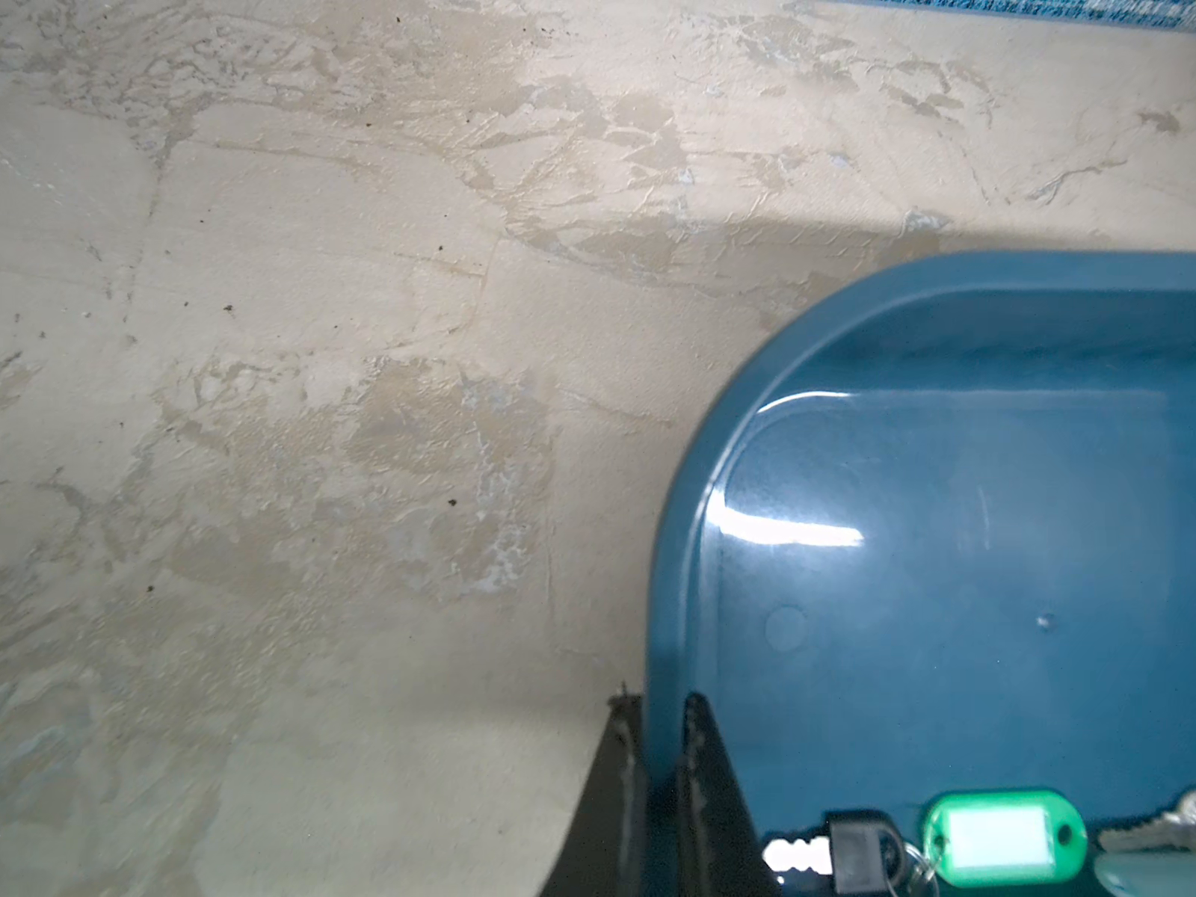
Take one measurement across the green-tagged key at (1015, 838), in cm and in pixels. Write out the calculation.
Physical span ≈ 4.5 cm
Opposite edges: (922, 842), (1086, 835)
Apparent span = √((1086 − 922)² + (842 − 835)²) = 164 px
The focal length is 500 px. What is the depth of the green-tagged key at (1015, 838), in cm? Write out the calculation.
Depth = focal length × physical span ÷ apparent span = 500 × 4.5 ÷ 164 = 13.7 cm
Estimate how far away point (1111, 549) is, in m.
0.14
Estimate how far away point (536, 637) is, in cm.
15.9
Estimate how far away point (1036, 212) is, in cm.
23.3
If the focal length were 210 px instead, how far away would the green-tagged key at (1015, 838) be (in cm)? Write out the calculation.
Depth = focal length × physical span ÷ apparent span = 210 × 4.5 ÷ 164 = 5.8 cm
